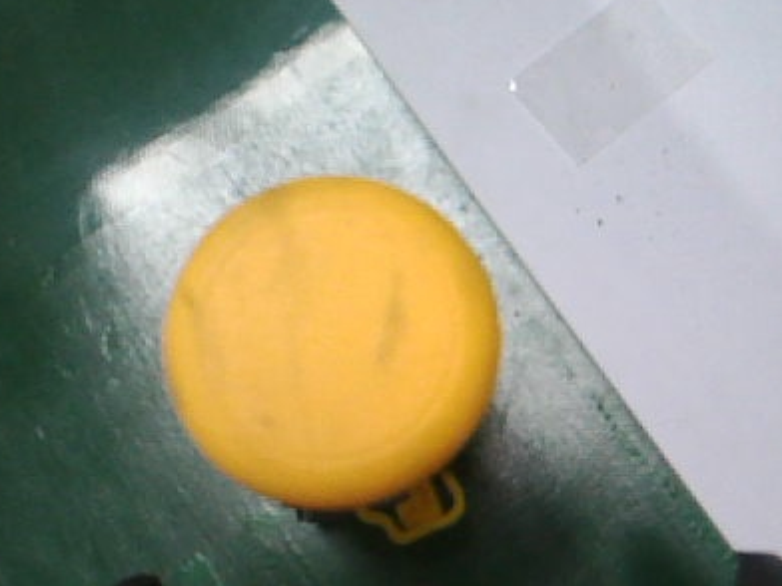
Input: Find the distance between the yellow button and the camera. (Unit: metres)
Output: 0.110 m
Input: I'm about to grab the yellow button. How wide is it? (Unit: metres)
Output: 0.038 m
